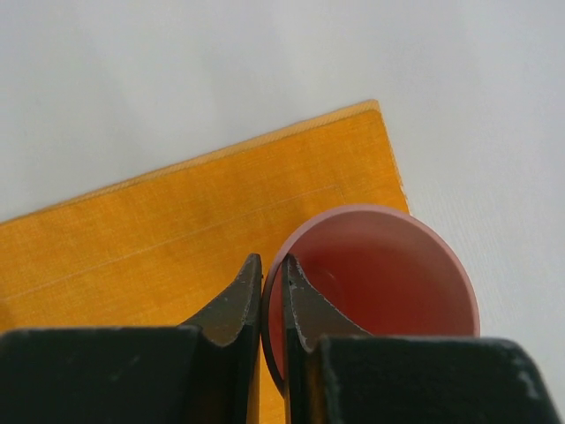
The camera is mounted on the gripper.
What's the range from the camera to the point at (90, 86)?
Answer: approximately 9.4 inches
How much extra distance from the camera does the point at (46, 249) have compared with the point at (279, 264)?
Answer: approximately 3.7 inches
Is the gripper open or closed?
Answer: The gripper is nearly closed, with its fingers pinching the rim of a cup.
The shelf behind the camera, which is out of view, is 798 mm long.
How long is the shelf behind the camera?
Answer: The shelf is 798 mm long.
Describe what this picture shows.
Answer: A black gripper holds the rim of a reddish-pink cup above an orange wooden board on a plain pale surface.
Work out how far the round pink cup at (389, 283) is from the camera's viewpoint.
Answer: approximately 7.1 inches
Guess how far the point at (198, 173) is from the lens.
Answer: approximately 9.7 inches
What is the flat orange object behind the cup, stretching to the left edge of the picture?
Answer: It looks like an orange wooden board.
